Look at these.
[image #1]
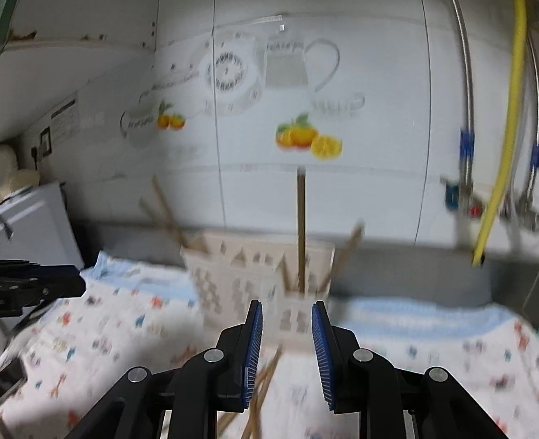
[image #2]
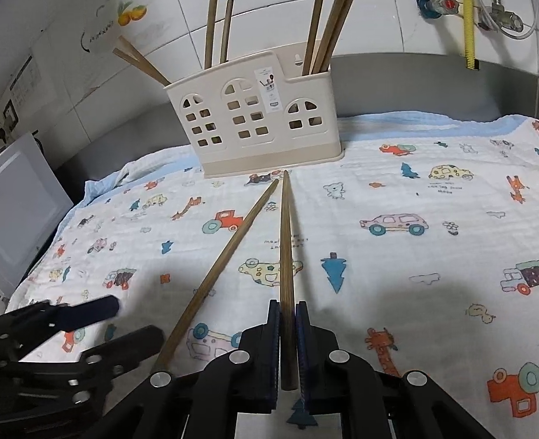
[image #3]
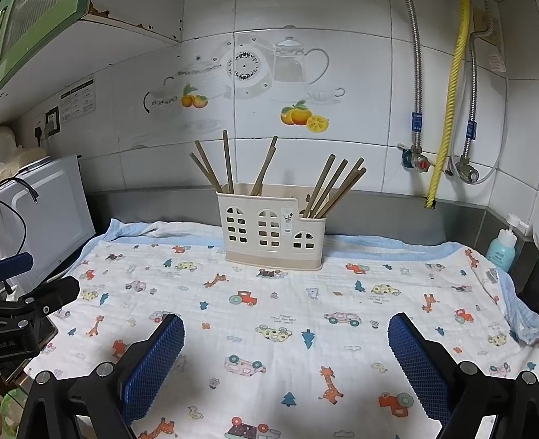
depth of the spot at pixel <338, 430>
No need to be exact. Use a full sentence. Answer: Measured from the camera, the spot at pixel <338, 430> is 8 inches away.
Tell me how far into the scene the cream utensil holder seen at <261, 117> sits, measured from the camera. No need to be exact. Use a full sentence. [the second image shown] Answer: From the lens, the cream utensil holder seen at <261, 117> is about 11 inches away.
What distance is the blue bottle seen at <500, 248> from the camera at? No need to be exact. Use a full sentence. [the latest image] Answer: The distance between the lens and the blue bottle seen at <500, 248> is 14 inches.
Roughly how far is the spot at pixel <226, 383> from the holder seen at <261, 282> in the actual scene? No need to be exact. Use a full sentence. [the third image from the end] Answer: The direct distance between the spot at pixel <226, 383> and the holder seen at <261, 282> works out to 9 inches.
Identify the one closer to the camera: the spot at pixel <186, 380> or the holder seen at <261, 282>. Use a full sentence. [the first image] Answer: Weighing the spot at pixel <186, 380> against the holder seen at <261, 282> for camera distance, the nearer is the spot at pixel <186, 380>.
